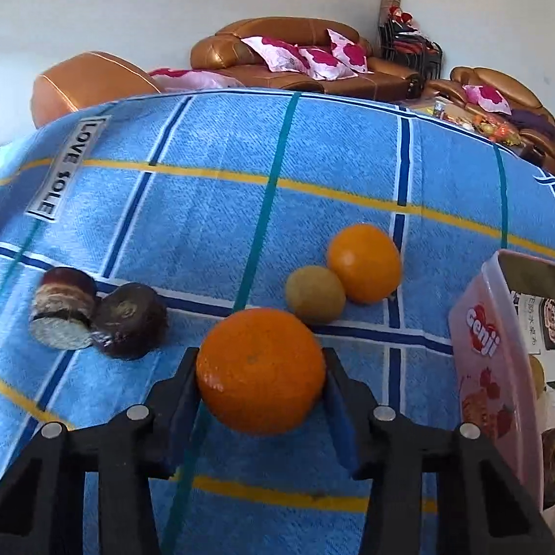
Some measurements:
### To pan the camera from the brown-green round fruit at [315, 296] toward the dark round fruit at [131, 319], which way should it turn, left or right?
Left

### When the wrist drifts left in the image from above the dark round fruit at [131, 319], is it going toward or away from the brown-green round fruit at [315, 296]?
Away from

